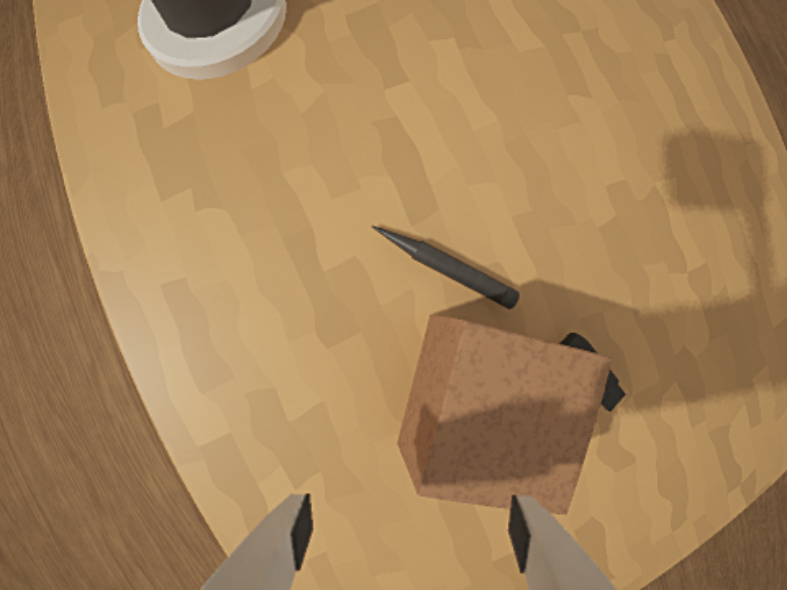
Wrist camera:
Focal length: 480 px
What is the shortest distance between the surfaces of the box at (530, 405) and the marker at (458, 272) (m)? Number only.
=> 0.013
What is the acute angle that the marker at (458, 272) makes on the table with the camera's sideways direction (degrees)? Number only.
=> 27
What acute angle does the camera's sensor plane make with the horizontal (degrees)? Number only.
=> 6
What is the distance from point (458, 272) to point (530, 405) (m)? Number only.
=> 0.088
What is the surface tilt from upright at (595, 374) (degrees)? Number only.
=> 90
